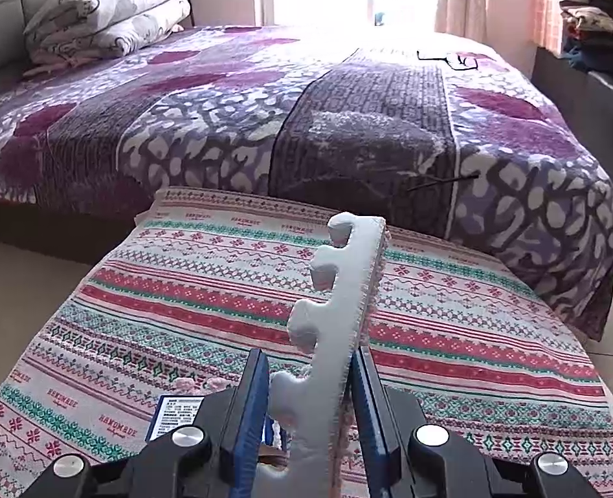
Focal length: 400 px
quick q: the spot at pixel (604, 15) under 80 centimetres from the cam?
no

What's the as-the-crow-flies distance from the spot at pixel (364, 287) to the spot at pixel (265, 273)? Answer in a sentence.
distance from the spot at pixel (364, 287) to the spot at pixel (265, 273) is roughly 29.5 centimetres

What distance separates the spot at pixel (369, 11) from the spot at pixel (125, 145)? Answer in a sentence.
The spot at pixel (369, 11) and the spot at pixel (125, 145) are 214.8 centimetres apart.

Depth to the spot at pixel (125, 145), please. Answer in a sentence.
The spot at pixel (125, 145) is at a depth of 61.7 centimetres.

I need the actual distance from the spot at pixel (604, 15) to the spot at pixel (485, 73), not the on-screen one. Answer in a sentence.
The Euclidean distance from the spot at pixel (604, 15) to the spot at pixel (485, 73) measures 98.5 centimetres.

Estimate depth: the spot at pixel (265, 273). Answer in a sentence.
The depth of the spot at pixel (265, 273) is 43.1 centimetres.

